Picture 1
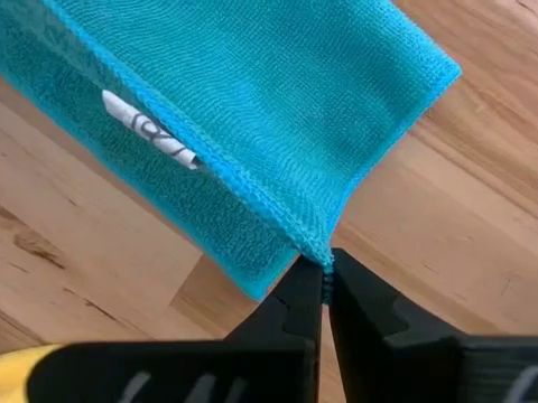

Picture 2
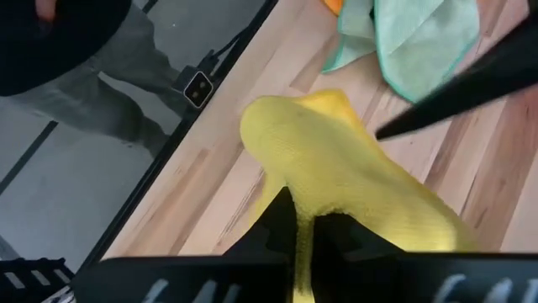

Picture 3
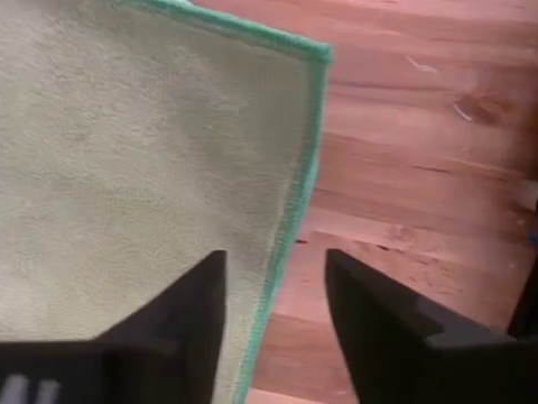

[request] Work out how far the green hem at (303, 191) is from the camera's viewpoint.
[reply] 16.2 cm
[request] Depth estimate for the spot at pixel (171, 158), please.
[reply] 15.8 cm
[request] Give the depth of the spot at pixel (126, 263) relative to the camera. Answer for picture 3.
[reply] 16.9 cm
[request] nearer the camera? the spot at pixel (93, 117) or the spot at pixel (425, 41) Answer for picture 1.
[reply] The spot at pixel (425, 41)
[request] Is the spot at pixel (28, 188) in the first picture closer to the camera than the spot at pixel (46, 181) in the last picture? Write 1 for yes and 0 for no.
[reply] 0
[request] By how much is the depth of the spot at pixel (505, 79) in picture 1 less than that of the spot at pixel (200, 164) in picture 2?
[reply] 23.8 cm
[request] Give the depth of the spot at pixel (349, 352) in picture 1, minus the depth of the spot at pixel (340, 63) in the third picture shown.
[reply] -7.4 cm
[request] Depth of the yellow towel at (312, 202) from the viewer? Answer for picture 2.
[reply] 8.7 cm
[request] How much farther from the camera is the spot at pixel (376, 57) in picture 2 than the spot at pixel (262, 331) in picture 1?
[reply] 32.4 cm
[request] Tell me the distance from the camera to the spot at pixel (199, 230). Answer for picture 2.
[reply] 35.2 cm
